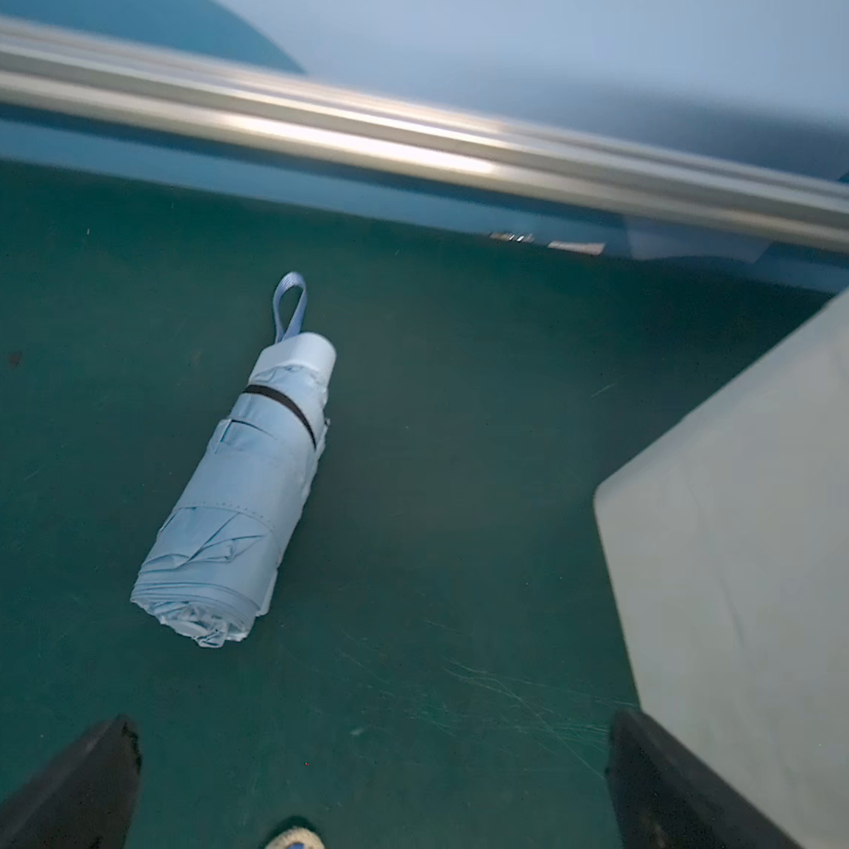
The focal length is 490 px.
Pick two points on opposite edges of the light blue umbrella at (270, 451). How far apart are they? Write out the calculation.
True size ≈ 15.7 cm
Edge pixels: (182, 634), (325, 339)
Size in the image = √((325 − 182)² + (634 − 339)²) = 328 px
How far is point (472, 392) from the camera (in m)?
0.33
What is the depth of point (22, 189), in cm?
34.5
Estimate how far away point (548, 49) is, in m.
0.32
